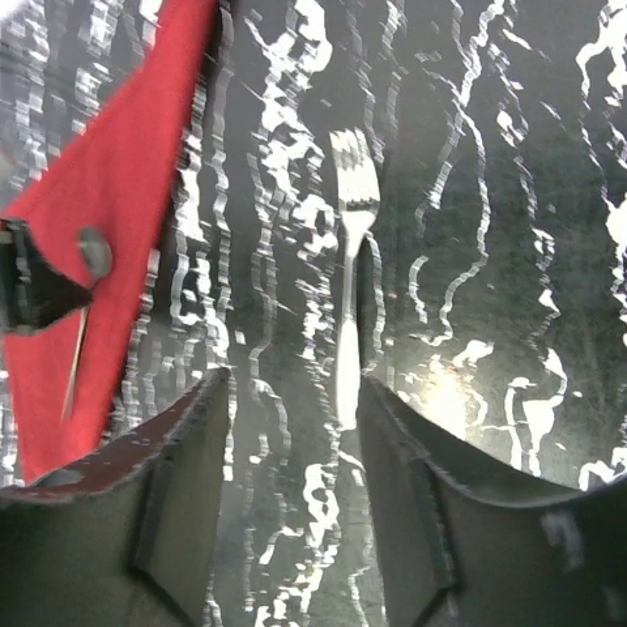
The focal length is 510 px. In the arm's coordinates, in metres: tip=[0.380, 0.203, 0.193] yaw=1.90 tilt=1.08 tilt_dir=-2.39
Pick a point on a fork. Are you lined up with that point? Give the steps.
Fork: at (359, 199)
Going straight down, the gripper lands at: (485, 368)
Gap right in the picture ≈ -0.078 m
Gap up in the picture ≈ 0.112 m
Picture right, in the arm's axes = (cos(yaw), sin(yaw)) = (cos(1.90), sin(1.90)) = (-0.323, 0.946)
Picture up, in the arm's axes = (-sin(yaw), cos(yaw)) = (-0.946, -0.323)
Move = gap right · picture right + gap up · picture up = -0.078 · (-0.323, 0.946) + 0.112 · (-0.946, -0.323) = (-0.081, -0.110) m
Goal = tip + move = (0.380, 0.203) + (-0.081, -0.110) = (0.299, 0.093) m
Length of the move = √((-0.081)² + (-0.110)²) = 0.137 m
Lined up (within 0.02 m)? 0.137 ≥ 0.02, so no
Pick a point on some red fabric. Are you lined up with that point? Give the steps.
Red fabric: at (110, 183)
Going straight down, the gripper lands at: (485, 368)
Gap right in the picture ≈ -0.362 m
Gap up in the picture ≈ 0.181 m
Picture right, in the arm's axes = (cos(yaw), sin(yaw)) = (cos(1.90), sin(1.90)) = (-0.323, 0.946)
Picture up, in the arm's axes = (-sin(yaw), cos(yaw)) = (-0.946, -0.323)
Move = gap right · picture right + gap up · picture up = -0.362 · (-0.323, 0.946) + 0.181 · (-0.946, -0.323) = (-0.054, -0.401) m
Goal = tip + move = (0.380, 0.203) + (-0.054, -0.401) = (0.326, -0.198) m
Length of the move = √((-0.054)² + (-0.401)²) = 0.405 m
Lined up (within 0.02 m)? 0.405 ≥ 0.02, so no
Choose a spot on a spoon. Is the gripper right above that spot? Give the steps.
Spoon: at (96, 251)
Going straight down, the gripper lands at: (485, 368)
Gap right in the picture ≈ -0.374 m
Gap up in the picture ≈ 0.112 m
Picture right, in the arm's axes = (cos(yaw), sin(yaw)) = (cos(1.90), sin(1.90)) = (-0.323, 0.946)
Picture up, in the arm's axes = (-sin(yaw), cos(yaw)) = (-0.946, -0.323)
Move = gap right · picture right + gap up · picture up = -0.374 · (-0.323, 0.946) + 0.112 · (-0.946, -0.323) = (0.015, -0.390) m
Goal = tip + move = (0.380, 0.203) + (0.015, -0.390) = (0.395, -0.187) m
Length of the move = √(0.015² + (-0.390)²) = 0.390 m
Lined up (within 0.02 m)? 0.390 ≥ 0.02, so no
